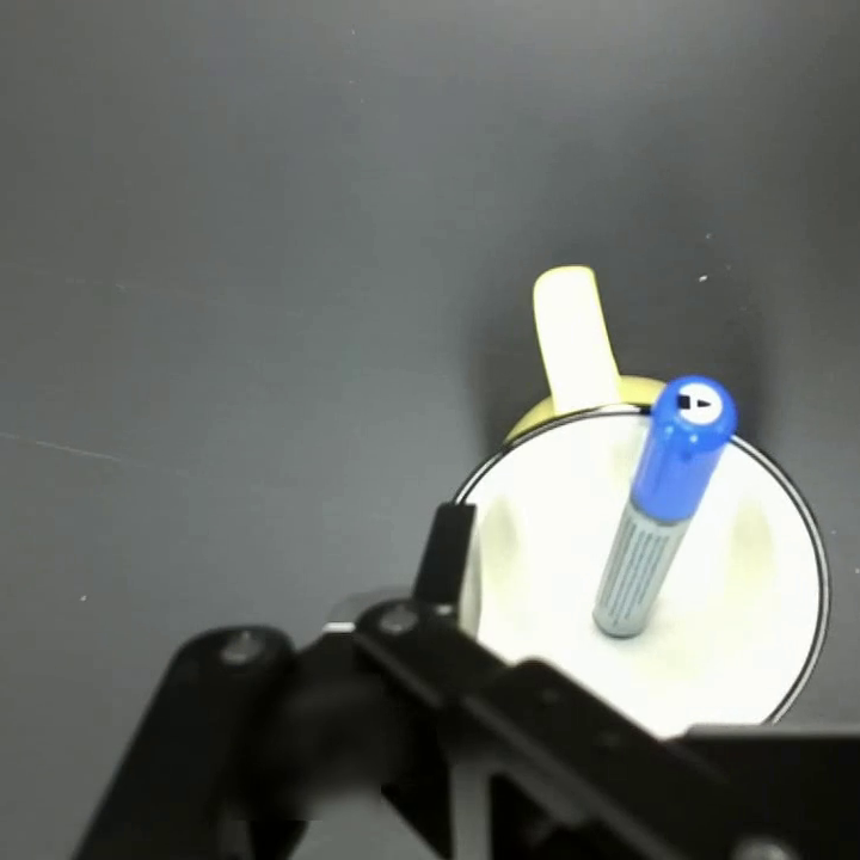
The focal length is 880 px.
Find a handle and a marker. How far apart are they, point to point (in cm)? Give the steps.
Handle: pixel (575, 335), depth ≈ 21.4 cm
Marker: pixel (651, 520), depth ≈ 19.5 cm
Difference across the image ≈ 4.7 cm
Depth difference = 21.4 - 19.5 = 1.9 cm
Distance = √(difference across the image² + depth difference²) = √(4.7² + 1.9²) = 5.1 cm
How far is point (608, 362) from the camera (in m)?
0.216
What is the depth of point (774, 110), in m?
0.265
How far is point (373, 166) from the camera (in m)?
0.275
